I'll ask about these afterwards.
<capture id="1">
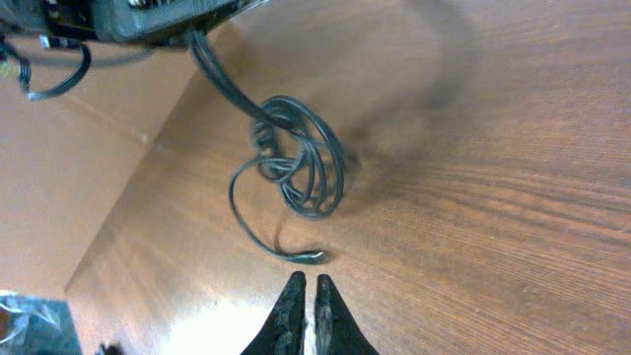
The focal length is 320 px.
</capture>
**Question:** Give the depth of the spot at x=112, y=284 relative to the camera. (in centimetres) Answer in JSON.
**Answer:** {"value_cm": 58.6}

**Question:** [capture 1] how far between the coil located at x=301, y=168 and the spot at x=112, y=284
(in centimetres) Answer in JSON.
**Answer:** {"value_cm": 45.7}

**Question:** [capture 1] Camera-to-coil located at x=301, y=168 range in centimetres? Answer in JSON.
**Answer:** {"value_cm": 38.8}

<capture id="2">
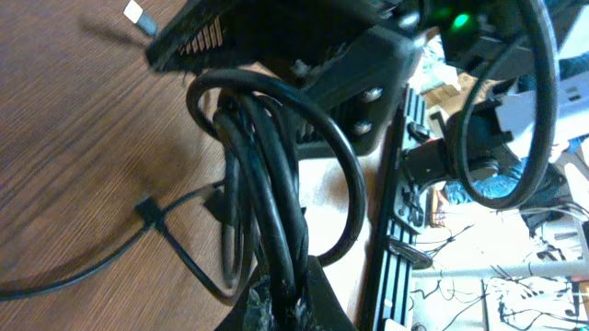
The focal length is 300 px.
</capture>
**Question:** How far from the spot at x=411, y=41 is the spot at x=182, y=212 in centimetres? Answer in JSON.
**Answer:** {"value_cm": 23.0}

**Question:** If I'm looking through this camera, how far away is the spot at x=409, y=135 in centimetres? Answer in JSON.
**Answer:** {"value_cm": 50.8}

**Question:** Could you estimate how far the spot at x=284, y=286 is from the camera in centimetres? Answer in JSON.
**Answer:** {"value_cm": 7.7}

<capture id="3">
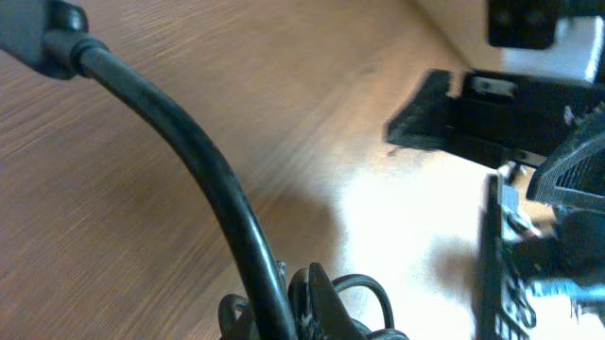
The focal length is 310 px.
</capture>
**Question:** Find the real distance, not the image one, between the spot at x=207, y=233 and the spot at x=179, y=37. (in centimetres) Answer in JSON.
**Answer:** {"value_cm": 20.8}

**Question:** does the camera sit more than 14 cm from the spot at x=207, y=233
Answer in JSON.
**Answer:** {"value": true}

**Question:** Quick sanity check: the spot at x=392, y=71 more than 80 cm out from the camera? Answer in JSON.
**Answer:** {"value": false}

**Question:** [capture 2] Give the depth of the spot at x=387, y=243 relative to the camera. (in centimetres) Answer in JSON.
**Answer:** {"value_cm": 40.4}

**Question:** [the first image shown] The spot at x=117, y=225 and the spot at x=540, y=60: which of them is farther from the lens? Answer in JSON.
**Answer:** {"value": "spot at x=117, y=225"}

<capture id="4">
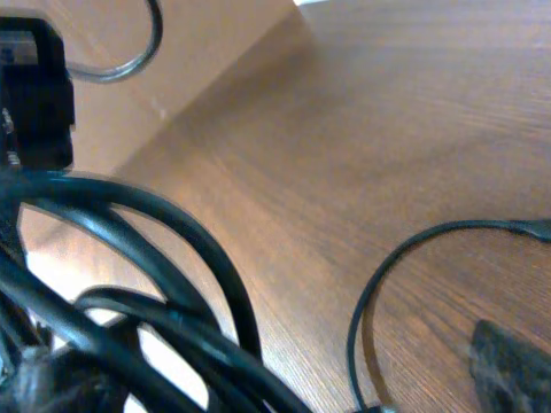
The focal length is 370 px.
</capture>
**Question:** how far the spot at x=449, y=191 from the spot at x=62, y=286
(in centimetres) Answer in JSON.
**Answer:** {"value_cm": 59.3}

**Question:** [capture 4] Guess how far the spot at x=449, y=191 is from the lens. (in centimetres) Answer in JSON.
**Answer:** {"value_cm": 28.3}

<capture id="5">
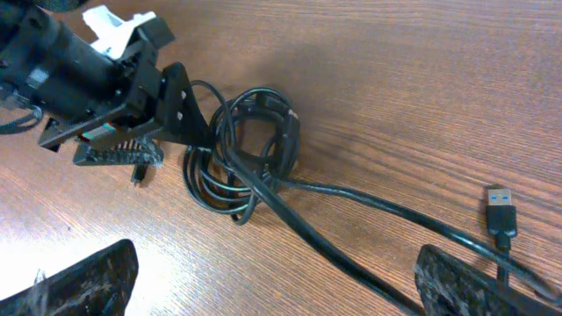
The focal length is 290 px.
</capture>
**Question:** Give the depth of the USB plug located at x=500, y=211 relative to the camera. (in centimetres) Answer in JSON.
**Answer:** {"value_cm": 18.5}

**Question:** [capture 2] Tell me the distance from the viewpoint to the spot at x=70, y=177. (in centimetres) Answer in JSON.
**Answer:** {"value_cm": 22.8}

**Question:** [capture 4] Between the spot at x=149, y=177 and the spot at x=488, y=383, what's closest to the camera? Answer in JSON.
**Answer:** {"value": "spot at x=488, y=383"}

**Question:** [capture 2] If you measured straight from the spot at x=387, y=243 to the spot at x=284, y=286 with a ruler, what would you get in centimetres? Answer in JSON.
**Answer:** {"value_cm": 35.8}

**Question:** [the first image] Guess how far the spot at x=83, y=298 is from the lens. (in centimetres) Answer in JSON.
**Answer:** {"value_cm": 64.1}

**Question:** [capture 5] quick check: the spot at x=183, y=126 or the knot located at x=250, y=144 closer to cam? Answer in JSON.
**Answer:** {"value": "spot at x=183, y=126"}

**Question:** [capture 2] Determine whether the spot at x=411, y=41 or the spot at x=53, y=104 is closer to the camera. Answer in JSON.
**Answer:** {"value": "spot at x=411, y=41"}

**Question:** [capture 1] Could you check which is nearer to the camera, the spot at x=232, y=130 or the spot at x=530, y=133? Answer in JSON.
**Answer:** {"value": "spot at x=530, y=133"}

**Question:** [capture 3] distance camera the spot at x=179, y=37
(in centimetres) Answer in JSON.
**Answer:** {"value_cm": 31.7}

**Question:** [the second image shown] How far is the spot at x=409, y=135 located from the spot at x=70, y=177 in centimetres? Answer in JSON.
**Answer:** {"value_cm": 46.5}

